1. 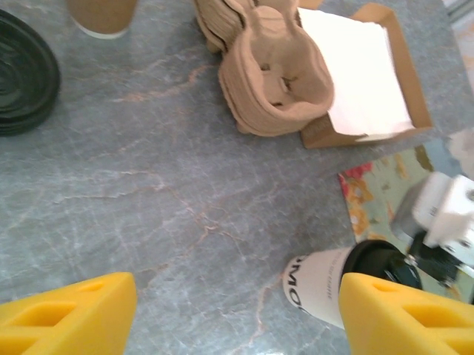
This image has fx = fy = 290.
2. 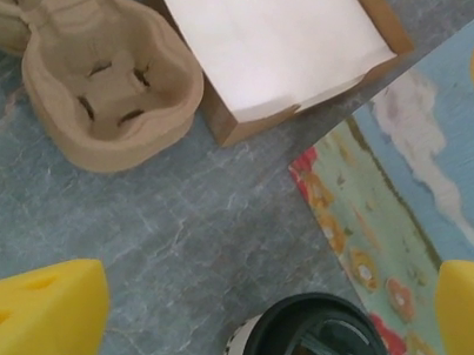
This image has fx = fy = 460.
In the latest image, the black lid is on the right.
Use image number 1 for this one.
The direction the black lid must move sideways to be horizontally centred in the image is right.
